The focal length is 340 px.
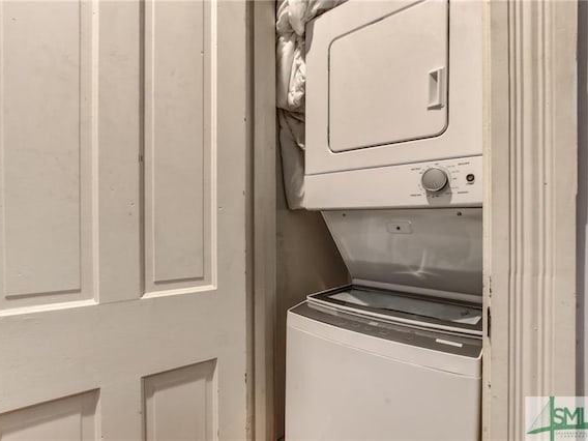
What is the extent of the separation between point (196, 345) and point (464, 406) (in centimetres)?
76

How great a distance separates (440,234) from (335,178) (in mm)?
366

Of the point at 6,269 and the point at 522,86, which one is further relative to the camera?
the point at 6,269

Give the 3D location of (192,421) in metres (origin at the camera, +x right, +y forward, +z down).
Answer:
(-0.32, 1.07, 0.64)

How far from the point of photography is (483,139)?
1.65 ft

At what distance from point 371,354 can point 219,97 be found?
92 cm

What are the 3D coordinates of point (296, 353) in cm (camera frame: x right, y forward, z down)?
(1, 109, 43)

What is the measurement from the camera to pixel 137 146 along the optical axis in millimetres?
965

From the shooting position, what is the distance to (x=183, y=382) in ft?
3.49

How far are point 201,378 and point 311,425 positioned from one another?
38cm

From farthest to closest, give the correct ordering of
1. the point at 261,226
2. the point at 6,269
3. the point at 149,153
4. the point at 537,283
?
1. the point at 261,226
2. the point at 149,153
3. the point at 6,269
4. the point at 537,283

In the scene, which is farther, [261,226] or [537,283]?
[261,226]

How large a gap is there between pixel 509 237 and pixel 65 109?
101 centimetres

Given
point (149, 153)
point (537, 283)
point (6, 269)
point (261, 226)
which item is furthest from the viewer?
point (261, 226)

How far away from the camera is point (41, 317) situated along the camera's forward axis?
82 centimetres

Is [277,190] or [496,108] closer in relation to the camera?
[496,108]

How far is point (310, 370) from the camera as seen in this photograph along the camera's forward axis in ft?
3.42

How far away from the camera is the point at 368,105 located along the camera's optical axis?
102 cm

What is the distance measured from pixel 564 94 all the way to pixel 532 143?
64 mm

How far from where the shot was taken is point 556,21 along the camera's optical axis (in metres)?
0.41

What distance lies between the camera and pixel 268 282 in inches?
50.0

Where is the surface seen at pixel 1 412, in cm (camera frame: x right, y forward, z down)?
(-67, 78, 44)

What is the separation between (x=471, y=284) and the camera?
1028 mm
